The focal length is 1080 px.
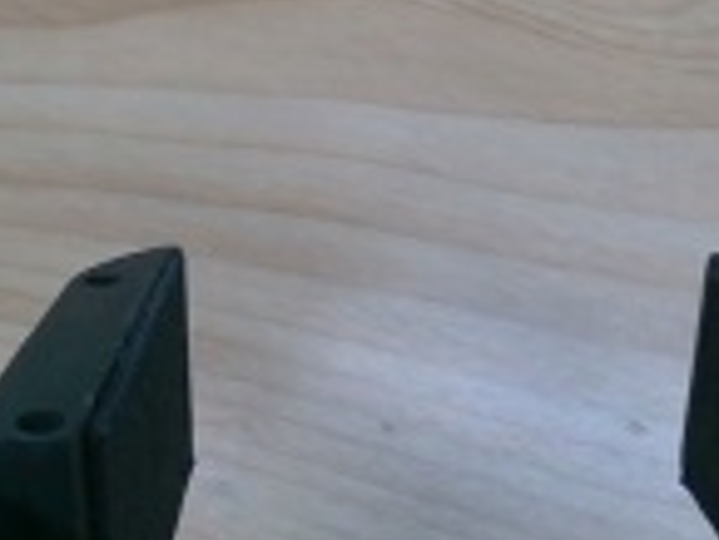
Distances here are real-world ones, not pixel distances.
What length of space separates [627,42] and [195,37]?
0.070 metres

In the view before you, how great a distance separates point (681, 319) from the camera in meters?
0.152

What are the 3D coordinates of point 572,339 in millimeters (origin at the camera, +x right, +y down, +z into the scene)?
(30, 10, 151)

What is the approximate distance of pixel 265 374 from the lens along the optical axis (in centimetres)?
14.9

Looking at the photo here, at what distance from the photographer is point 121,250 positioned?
159 mm

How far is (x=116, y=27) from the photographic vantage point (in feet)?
0.587

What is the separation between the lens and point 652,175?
0.536ft

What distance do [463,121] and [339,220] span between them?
2.6 cm

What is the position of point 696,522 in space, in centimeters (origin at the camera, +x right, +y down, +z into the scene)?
(4.3, 3.3, 13.8)

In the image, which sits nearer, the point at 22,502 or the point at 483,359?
the point at 22,502

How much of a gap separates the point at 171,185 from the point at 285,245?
21 mm

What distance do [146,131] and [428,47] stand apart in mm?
47

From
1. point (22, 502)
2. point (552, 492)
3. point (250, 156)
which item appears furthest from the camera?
point (250, 156)

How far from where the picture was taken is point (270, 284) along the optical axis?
0.510ft

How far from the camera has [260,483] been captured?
0.141m

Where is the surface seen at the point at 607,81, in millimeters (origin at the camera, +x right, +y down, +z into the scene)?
(39, -30, 172)

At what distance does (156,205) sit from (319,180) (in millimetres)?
25

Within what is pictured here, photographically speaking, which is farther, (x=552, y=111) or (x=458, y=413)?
(x=552, y=111)

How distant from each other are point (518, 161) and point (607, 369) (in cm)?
3.6

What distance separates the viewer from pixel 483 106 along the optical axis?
170 mm

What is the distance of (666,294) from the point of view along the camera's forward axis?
154 millimetres

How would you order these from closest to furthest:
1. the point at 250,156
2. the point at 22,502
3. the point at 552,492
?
the point at 22,502
the point at 552,492
the point at 250,156
